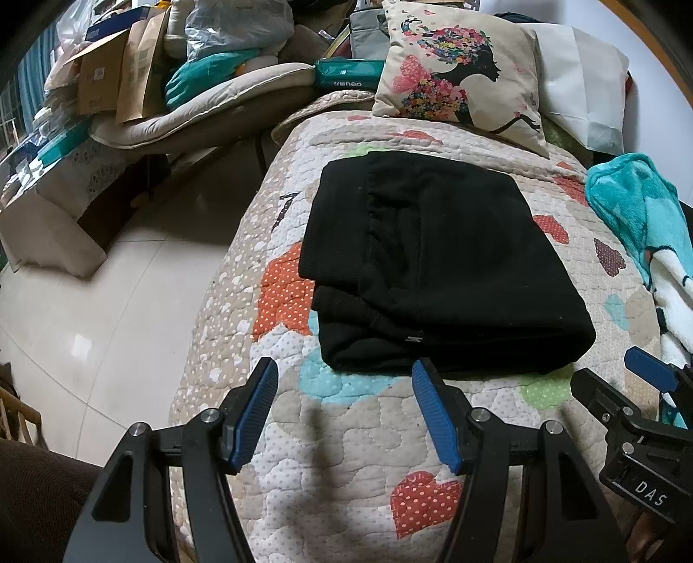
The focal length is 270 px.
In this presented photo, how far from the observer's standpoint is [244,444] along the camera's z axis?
68mm

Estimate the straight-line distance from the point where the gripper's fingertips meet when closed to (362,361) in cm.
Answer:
2.3

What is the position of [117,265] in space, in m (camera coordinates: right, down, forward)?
(-0.816, -0.094, 0.686)

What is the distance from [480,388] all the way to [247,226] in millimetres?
284

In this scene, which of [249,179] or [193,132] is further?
[249,179]

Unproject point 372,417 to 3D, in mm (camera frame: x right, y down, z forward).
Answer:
(15, 73, 142)

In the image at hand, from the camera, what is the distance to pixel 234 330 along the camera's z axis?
0.192m

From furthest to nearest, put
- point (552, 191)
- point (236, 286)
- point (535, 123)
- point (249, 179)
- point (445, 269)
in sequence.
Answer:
point (249, 179), point (535, 123), point (552, 191), point (236, 286), point (445, 269)

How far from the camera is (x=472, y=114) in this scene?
38.2cm

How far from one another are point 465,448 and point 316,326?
0.133 m

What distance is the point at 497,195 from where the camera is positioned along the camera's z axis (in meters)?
0.190

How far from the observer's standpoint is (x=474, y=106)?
0.369m

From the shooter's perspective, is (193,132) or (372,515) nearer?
(372,515)

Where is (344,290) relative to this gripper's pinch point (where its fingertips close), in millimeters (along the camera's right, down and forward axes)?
(-1, -35, 14)

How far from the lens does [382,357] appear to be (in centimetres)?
15.0

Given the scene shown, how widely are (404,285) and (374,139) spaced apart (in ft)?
0.991

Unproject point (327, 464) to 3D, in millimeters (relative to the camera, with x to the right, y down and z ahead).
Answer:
(-10, 96, 126)

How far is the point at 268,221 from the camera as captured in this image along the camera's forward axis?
0.880 ft

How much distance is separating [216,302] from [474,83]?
55.6cm

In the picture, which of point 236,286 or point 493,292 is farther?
point 236,286

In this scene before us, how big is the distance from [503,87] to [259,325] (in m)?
0.581

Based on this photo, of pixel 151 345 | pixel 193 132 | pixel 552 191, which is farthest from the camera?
pixel 151 345

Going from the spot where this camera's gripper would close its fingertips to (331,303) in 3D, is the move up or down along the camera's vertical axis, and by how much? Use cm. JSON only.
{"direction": "up", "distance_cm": 2.8}

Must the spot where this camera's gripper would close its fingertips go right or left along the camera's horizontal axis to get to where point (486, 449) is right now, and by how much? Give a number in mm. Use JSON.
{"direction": "right", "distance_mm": 39}

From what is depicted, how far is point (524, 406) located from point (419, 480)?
0.290 feet

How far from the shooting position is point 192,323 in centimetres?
57.4

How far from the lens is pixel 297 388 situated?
0.155 m
